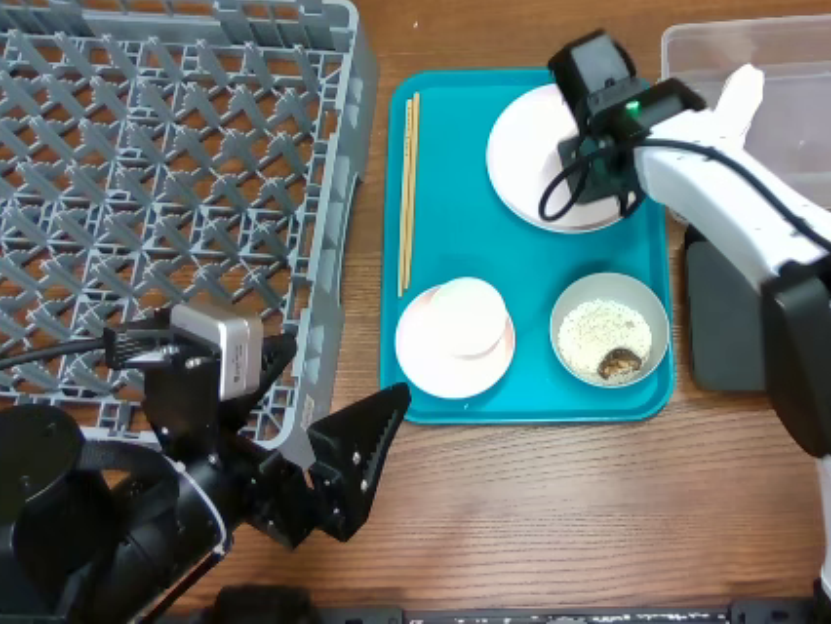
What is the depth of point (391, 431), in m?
0.495
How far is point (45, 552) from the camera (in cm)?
35.7
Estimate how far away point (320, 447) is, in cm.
44.1
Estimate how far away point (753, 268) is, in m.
0.569
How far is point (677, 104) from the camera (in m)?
0.659
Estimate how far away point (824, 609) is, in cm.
71.6
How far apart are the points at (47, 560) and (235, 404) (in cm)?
12.9
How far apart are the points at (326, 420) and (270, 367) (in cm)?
11.5
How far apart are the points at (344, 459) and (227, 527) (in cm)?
7.1
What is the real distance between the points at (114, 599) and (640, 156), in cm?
44.4
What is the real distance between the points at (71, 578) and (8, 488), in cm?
5.5
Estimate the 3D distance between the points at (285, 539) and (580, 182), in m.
0.486
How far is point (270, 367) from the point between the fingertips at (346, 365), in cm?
5.3
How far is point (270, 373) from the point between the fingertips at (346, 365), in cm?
5.3
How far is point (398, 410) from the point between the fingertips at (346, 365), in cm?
5.5
